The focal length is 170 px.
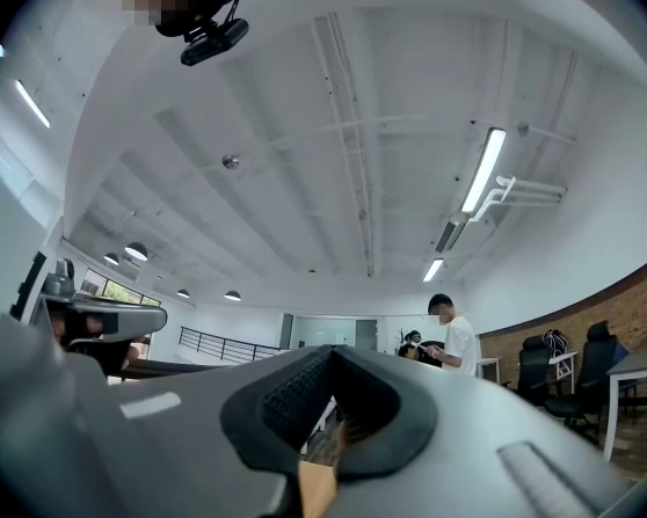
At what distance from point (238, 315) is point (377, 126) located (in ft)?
19.393

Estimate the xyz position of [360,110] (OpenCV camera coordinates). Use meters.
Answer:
(0.342, -1.486, 1.409)

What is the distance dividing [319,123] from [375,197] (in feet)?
4.079

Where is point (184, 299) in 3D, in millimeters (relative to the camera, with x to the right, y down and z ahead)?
(-5086, 1472, 5453)

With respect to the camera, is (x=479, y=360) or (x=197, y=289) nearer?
(x=479, y=360)

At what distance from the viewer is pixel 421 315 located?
408.6 centimetres

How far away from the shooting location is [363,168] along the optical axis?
1992 millimetres

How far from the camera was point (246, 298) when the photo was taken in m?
5.449

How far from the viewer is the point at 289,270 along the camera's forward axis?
18.156 ft

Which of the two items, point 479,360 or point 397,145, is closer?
point 397,145

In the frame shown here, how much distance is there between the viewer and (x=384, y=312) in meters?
4.430

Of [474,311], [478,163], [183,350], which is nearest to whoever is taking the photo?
[478,163]

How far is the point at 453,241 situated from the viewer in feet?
7.348

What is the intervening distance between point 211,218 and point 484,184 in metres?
4.589

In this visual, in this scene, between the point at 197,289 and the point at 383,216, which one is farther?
the point at 197,289

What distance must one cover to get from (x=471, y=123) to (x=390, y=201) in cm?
153.4

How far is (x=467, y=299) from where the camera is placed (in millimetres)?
3733

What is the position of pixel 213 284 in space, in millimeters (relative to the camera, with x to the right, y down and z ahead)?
(-4089, 944, 5959)

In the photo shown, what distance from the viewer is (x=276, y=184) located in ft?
8.367

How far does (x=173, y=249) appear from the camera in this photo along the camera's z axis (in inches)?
169.95

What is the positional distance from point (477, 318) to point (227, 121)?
601.5 cm

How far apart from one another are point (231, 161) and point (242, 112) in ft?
2.108

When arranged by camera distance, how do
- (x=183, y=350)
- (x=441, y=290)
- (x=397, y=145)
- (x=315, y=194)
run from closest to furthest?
(x=397, y=145) < (x=315, y=194) < (x=441, y=290) < (x=183, y=350)
